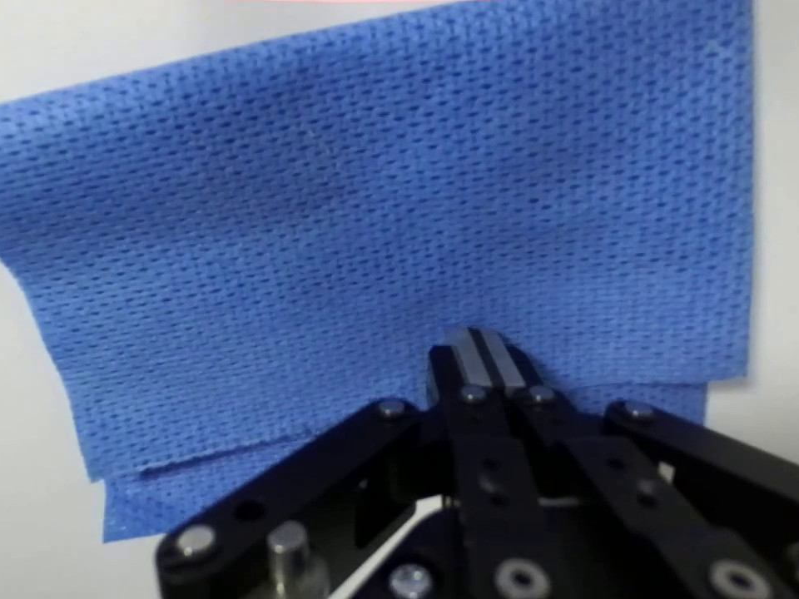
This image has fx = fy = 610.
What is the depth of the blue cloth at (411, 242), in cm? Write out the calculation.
True size ≈ 19.1 cm
Endpoints: (38, 323), (751, 170)
Size in pixels = √((751 - 38)² + (323 - 170)²) = 729 px
Distance from the camera = focal length × true size / size in pixels = 610 × 19.1 / 729 = 16.0 cm
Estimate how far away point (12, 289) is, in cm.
17.4
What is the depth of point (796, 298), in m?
0.184
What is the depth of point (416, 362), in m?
0.178
